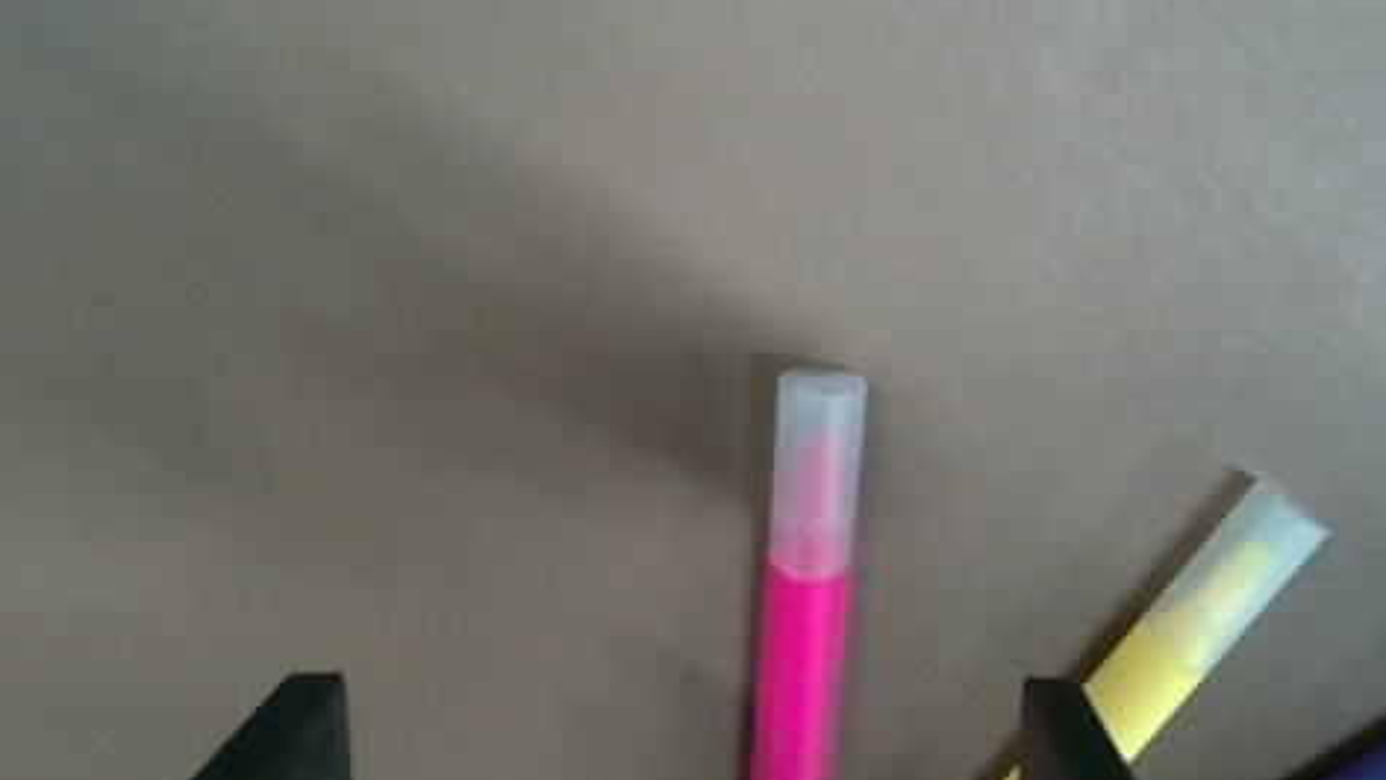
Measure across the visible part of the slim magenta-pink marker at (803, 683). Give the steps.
True size ≈ 1.6 cm
Endpoints: (756, 679), (838, 686)
Size in the image = sqrt((838 - 756)^2 + (686 - 679)^2) = 82 px
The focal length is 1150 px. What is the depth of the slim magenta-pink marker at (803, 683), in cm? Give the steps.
Depth = focal length * true size / size in the image = 1150 * 1.6 / 82 = 22.4 cm
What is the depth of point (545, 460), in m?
0.210
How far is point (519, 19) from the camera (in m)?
0.188
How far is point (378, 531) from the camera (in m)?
0.214
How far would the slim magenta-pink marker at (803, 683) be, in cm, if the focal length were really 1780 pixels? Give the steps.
Depth = focal length * true size / size in the image = 1780 * 1.6 / 82 = 34.7 cm
